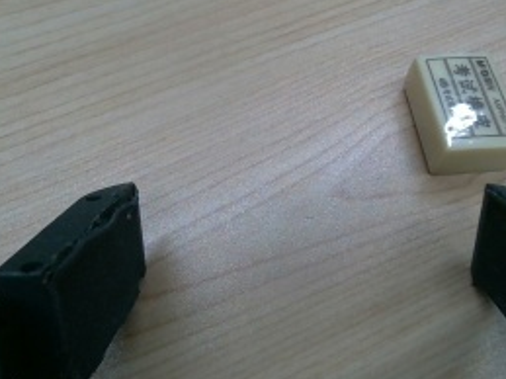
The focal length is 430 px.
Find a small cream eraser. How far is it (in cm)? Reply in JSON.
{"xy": [467, 120], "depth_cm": 10.9}
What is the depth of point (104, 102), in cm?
12.7
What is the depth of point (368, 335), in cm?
9.7
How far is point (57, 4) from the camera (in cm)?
14.7
